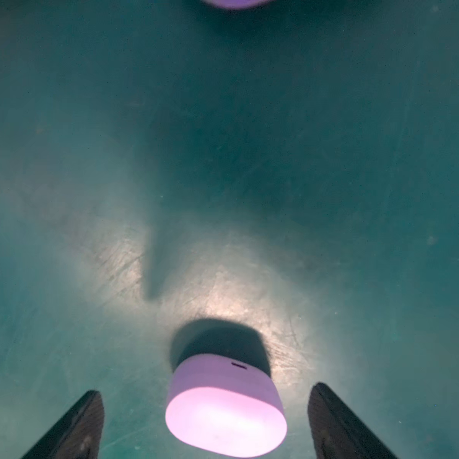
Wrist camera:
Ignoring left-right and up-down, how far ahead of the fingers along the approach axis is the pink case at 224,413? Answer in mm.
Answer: 16 mm
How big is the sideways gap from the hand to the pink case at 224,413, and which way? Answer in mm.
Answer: Right: 13 mm
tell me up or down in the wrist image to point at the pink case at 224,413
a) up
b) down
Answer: b
